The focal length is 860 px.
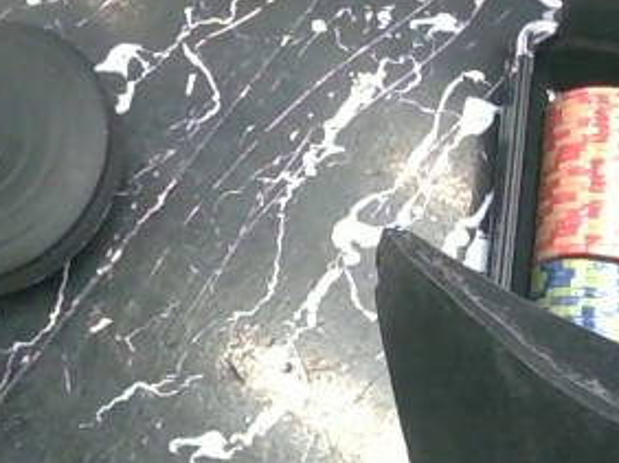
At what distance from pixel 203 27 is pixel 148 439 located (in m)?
0.184

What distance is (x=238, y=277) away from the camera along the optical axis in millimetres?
349

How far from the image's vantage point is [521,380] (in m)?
0.097

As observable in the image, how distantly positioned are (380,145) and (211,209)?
0.252ft

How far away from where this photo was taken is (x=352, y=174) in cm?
36.7

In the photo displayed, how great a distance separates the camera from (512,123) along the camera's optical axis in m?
0.339

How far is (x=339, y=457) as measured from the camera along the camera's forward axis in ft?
1.076

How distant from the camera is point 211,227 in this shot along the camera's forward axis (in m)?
0.356

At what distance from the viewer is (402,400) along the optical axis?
0.465ft

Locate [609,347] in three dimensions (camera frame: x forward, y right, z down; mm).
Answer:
(101, 32, 12)

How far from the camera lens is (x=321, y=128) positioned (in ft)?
1.227

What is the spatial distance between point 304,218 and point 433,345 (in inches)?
9.29

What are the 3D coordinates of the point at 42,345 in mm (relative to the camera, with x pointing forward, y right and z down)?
(335, -105, 45)

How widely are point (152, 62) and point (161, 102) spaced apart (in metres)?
0.021

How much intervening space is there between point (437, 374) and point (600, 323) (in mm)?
195

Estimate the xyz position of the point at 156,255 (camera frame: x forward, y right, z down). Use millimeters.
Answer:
(350, -63, 10)

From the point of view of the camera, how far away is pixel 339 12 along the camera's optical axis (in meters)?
0.396
